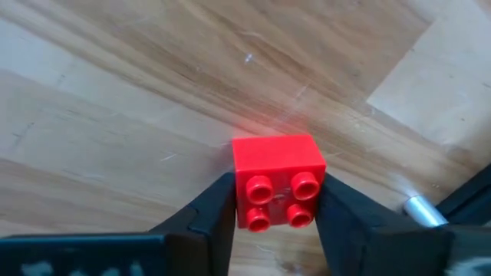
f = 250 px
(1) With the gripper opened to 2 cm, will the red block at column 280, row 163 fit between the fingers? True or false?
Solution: false
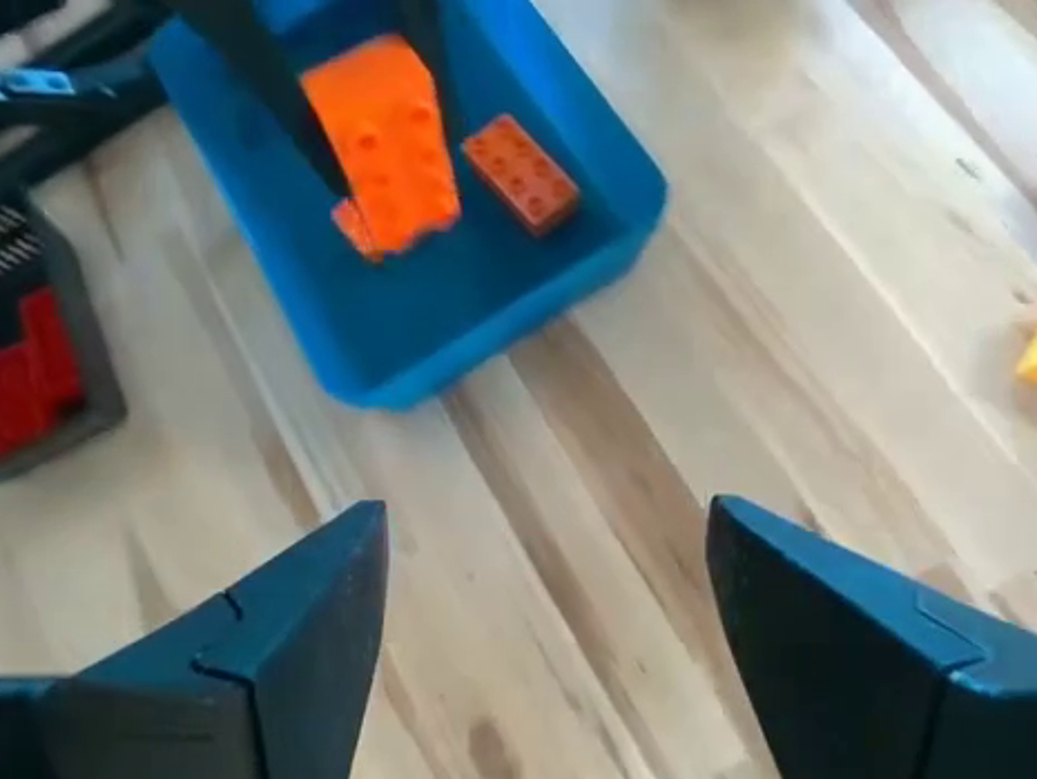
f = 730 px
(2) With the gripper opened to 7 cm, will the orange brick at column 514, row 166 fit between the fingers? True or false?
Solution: true
